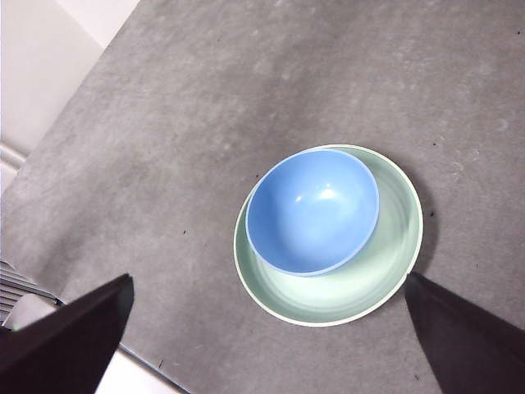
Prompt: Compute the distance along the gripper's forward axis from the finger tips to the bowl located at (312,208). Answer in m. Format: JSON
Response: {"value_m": 0.281}

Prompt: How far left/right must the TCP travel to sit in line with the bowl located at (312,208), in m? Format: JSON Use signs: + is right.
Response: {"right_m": 0.048}

